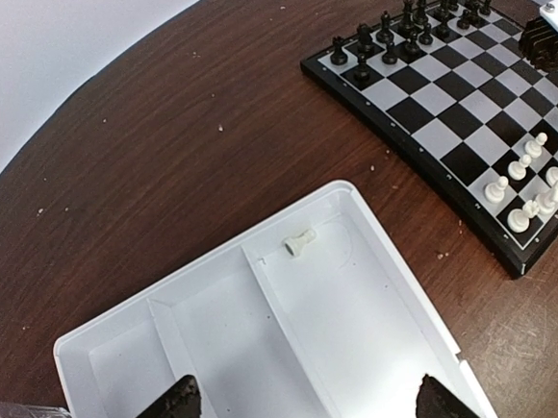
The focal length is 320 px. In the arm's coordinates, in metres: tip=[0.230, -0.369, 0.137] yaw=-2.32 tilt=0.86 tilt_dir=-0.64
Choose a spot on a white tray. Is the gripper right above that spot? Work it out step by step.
White tray: pixel (309, 351)
Going straight down, the gripper lands at: (330, 380)
Error right in the picture ≈ -0.015 m
Error up in the picture ≈ 0.020 m
Picture right, in the arm's axes = (cos(yaw), sin(yaw)) = (cos(-2.32), sin(-2.32)) = (-0.681, -0.732)
Picture up, in the arm's axes = (-sin(yaw), cos(yaw)) = (0.732, -0.681)
Move = error right × picture right + error up × picture up = -0.015 × (-0.681, -0.732) + 0.020 × (0.732, -0.681) = (0.025, -0.003) m
Target = tip + move = (0.230, -0.369) + (0.025, -0.003) = (0.255, -0.372) m
Length of the move = √(0.025² + (-0.003)²) = 0.025 m
Lined up (within 0.02 m)? 0.025 ≥ 0.02, so no
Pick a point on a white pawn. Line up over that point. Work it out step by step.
White pawn: pixel (494, 189)
Going straight down, the gripper lands at: (330, 380)
Error right in the picture ≈ 0.127 m
Error up in the picture ≈ 0.125 m
Picture right, in the arm's axes = (cos(yaw), sin(yaw)) = (cos(-2.32), sin(-2.32)) = (-0.681, -0.732)
Picture up, in the arm's axes = (-sin(yaw), cos(yaw)) = (0.732, -0.681)
Move = error right × picture right + error up × picture up = 0.127 × (-0.681, -0.732) + 0.125 × (0.732, -0.681) = (0.005, -0.178) m
Target = tip + move = (0.230, -0.369) + (0.005, -0.178) = (0.235, -0.547) m
Length of the move = √(0.005² + (-0.178)²) = 0.178 m
Lined up before moving (within 0.02 m)? 0.178 ≥ 0.02, so no
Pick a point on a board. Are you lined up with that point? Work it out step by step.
Board: pixel (458, 108)
Going straight down, the gripper lands at: (330, 380)
Error right in the picture ≈ 0.121 m
Error up in the picture ≈ 0.214 m
Picture right, in the arm's axes = (cos(yaw), sin(yaw)) = (cos(-2.32), sin(-2.32)) = (-0.681, -0.732)
Picture up, in the arm's axes = (-sin(yaw), cos(yaw)) = (0.732, -0.681)
Move = error right × picture right + error up × picture up = 0.121 × (-0.681, -0.732) + 0.214 × (0.732, -0.681) = (0.074, -0.234) m
Target = tip + move = (0.230, -0.369) + (0.074, -0.234) = (0.304, -0.603) m
Length of the move = √(0.074² + (-0.234)²) = 0.245 m
Lined up (within 0.02 m)? 0.245 ≥ 0.02, so no
